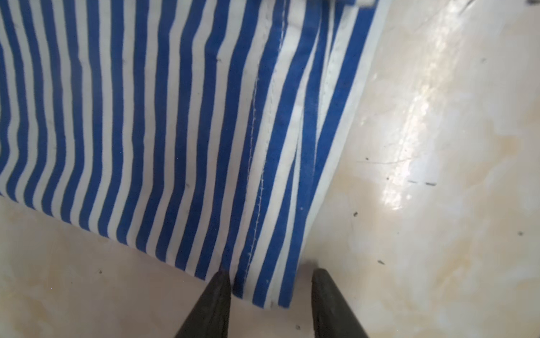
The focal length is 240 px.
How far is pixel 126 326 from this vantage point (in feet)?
0.452

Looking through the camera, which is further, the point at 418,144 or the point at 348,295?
the point at 348,295

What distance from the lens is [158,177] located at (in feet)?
0.331

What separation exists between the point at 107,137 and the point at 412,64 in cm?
11.7

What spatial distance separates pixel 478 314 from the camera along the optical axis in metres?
0.096

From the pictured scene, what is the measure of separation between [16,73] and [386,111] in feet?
0.480

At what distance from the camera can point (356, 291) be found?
10.3 cm

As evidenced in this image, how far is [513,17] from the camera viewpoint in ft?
0.219

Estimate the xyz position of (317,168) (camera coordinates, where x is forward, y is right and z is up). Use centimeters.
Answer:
(8.9, 1.7, 0.0)

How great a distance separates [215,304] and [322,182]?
52mm

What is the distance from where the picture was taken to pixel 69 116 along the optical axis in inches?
3.87

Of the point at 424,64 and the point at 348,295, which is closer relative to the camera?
the point at 424,64

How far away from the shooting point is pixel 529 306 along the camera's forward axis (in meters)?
0.091

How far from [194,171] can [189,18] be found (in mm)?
52

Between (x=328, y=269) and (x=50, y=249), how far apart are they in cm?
14.7

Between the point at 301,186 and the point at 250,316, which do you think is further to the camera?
the point at 250,316

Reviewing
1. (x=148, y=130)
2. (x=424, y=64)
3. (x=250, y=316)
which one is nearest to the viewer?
(x=424, y=64)

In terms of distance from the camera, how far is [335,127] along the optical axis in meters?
0.083

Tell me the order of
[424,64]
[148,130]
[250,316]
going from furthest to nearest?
[250,316] → [148,130] → [424,64]

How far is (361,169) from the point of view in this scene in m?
0.087

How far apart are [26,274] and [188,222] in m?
0.120

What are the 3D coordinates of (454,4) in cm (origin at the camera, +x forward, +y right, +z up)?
(6.8, 5.4, 4.5)

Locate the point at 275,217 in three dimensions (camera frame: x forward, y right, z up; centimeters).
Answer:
(9.5, 0.2, -1.7)
